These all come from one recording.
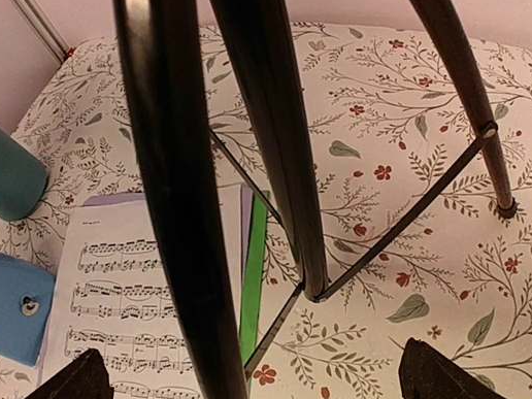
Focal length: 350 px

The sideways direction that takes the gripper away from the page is right.
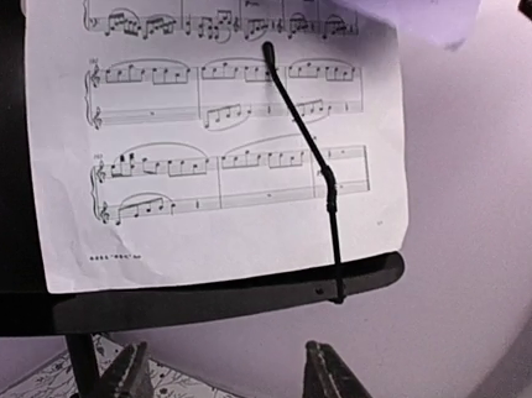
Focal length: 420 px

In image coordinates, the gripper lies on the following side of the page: right.
